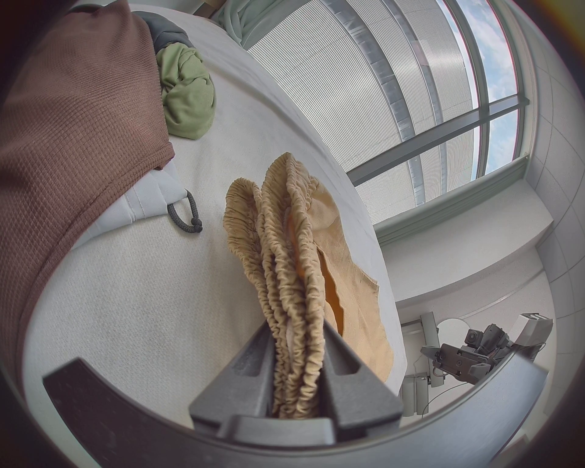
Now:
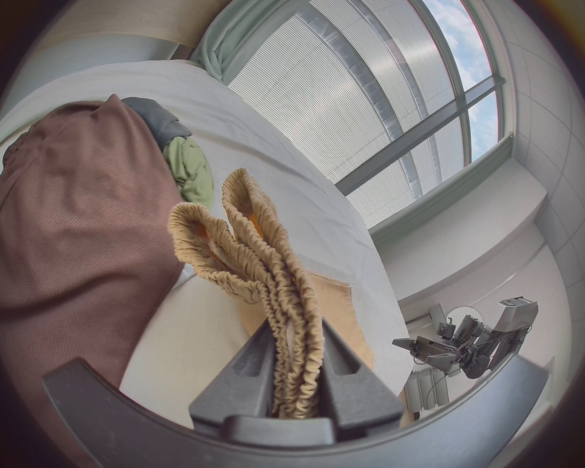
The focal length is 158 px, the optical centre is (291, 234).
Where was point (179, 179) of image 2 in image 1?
[167, 82]
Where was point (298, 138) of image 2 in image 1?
[314, 116]
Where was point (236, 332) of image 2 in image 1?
[212, 340]
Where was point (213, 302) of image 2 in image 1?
[171, 278]
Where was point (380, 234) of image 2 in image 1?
[383, 232]
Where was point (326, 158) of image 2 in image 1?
[340, 143]
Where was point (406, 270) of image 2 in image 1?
[403, 273]
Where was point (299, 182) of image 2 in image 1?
[315, 153]
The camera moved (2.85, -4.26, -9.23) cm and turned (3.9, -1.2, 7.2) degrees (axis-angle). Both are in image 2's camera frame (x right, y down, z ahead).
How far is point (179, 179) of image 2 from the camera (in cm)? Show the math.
In image 1: (167, 82)
Lens distortion: too large to triangulate
Depth by eye ≈ 18.8 cm
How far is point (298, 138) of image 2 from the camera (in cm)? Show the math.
In image 1: (314, 116)
Lens distortion: too large to triangulate
Depth by eye ≈ 110.6 cm
